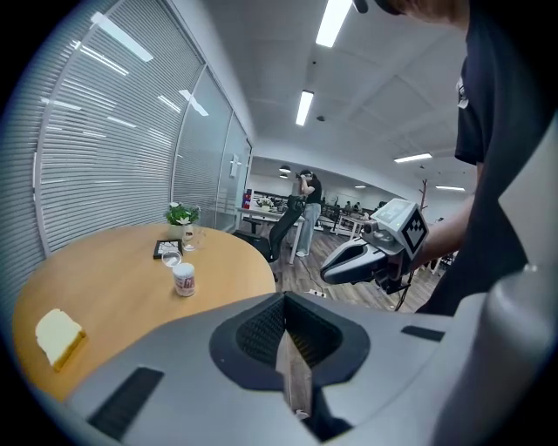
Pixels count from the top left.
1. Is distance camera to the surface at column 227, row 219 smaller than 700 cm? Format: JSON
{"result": true}
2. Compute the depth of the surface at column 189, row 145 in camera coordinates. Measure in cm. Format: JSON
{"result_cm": 115.8}
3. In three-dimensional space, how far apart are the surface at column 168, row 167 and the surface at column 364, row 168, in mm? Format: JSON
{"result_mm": 4842}
